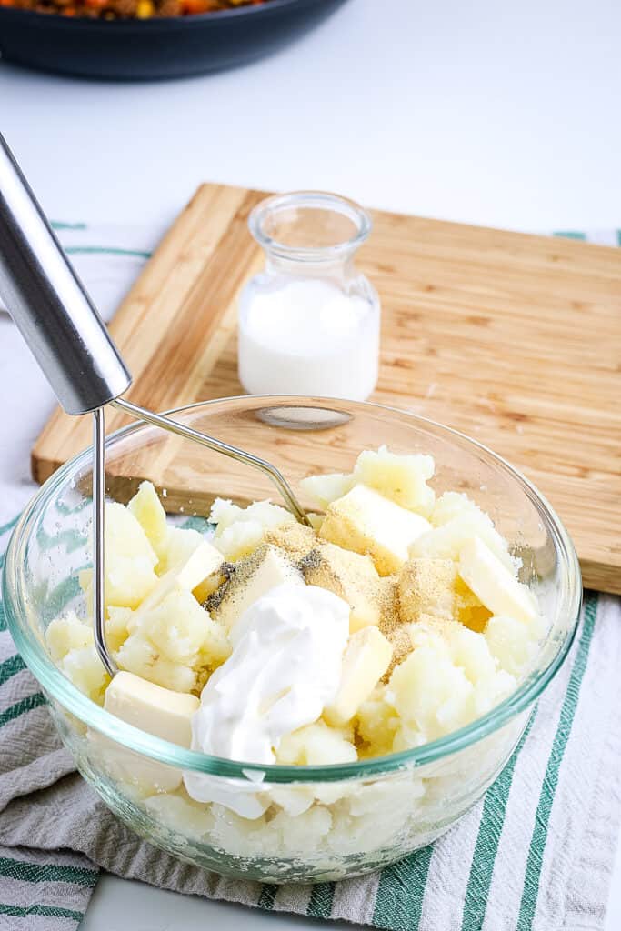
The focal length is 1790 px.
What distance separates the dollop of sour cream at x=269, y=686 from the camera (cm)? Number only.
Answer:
66.2
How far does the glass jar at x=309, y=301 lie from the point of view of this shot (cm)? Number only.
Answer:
92.9
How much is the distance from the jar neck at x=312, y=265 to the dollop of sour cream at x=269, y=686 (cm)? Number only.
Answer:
31.8
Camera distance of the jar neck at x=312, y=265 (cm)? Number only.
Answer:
92.0
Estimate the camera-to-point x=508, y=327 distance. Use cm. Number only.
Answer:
98.3
